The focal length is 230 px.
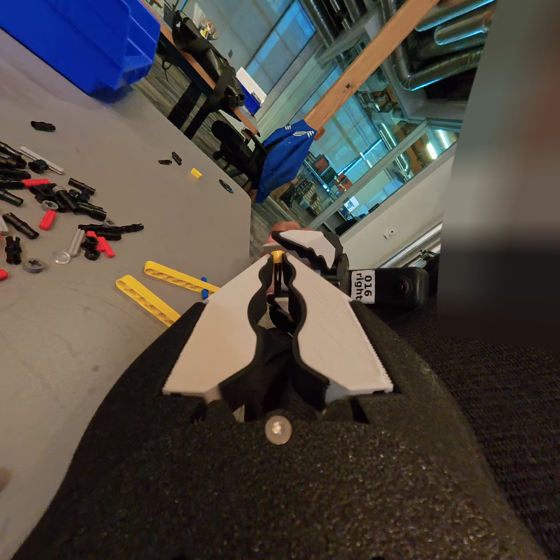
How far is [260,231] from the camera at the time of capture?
2766 millimetres

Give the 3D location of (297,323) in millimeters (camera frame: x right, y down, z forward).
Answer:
(8, 20, 106)

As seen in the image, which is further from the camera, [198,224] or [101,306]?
[198,224]

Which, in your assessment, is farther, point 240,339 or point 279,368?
point 279,368

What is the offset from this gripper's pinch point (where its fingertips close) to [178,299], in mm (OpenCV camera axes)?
(-80, 30, 34)

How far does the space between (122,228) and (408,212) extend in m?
3.228

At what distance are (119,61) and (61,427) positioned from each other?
1.154 ft

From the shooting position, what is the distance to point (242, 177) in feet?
11.573

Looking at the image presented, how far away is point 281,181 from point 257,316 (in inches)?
84.99

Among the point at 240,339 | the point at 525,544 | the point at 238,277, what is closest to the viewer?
the point at 525,544

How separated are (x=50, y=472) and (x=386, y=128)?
610.5 centimetres

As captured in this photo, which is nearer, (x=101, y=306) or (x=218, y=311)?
(x=218, y=311)

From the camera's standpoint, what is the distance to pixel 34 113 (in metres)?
0.195

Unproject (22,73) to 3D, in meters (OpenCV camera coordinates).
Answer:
(-0.236, -0.190, 0.215)

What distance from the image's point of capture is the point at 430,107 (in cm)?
329.6

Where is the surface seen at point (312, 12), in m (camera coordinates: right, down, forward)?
(0.609, -4.968, 4.357)

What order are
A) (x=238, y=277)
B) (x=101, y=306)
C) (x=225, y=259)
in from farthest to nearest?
1. (x=225, y=259)
2. (x=101, y=306)
3. (x=238, y=277)

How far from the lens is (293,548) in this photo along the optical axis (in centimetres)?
3.7

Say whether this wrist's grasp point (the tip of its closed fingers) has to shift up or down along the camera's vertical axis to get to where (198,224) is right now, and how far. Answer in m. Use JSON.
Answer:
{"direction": "up", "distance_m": 0.053}

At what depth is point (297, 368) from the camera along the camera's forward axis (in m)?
0.073

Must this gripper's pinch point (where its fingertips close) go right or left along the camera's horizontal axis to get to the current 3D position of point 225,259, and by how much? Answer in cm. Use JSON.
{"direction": "left", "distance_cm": 6.5}

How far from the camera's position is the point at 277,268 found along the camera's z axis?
140 millimetres

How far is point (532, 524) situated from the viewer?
0.415 ft

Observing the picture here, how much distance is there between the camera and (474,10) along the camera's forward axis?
74.89 inches

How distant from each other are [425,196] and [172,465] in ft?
10.965

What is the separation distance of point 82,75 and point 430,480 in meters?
0.427

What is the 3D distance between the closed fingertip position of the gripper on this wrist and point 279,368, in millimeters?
194
